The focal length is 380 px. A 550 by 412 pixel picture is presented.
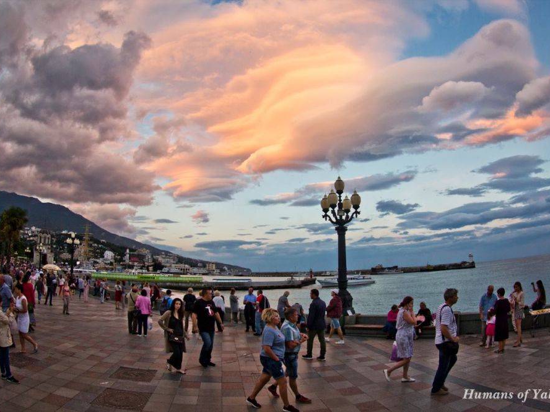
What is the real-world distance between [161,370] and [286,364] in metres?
3.83

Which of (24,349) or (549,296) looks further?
(549,296)

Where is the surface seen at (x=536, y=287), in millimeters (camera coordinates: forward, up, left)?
(12932, -2865, -9095)

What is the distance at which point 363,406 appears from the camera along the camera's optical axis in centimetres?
657

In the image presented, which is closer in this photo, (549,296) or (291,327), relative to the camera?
(291,327)

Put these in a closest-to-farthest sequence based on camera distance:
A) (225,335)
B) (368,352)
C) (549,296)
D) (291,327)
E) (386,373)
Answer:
1. (291,327)
2. (386,373)
3. (368,352)
4. (225,335)
5. (549,296)

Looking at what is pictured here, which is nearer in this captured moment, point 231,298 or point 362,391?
point 362,391

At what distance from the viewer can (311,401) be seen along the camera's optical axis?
6.89 meters

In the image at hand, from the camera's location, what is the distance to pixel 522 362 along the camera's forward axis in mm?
8513

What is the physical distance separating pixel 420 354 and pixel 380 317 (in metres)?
3.83

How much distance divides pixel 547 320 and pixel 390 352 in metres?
5.77

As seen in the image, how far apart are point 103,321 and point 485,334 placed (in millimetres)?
14623

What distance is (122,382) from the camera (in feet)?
25.6

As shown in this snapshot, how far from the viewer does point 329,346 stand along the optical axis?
11.7m

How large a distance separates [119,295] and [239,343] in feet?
40.2

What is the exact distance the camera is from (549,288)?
215 feet

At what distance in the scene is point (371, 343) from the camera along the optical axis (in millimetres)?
11994

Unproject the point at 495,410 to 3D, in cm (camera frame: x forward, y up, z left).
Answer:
(615, -339, -365)

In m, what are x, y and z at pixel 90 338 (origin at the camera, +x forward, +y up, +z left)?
(11.97, -4.19, 5.82)

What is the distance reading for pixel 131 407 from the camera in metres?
6.54

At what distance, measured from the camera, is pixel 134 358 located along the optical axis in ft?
32.3

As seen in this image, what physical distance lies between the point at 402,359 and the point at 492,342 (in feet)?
14.0

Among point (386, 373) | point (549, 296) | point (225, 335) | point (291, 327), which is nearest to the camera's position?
point (291, 327)
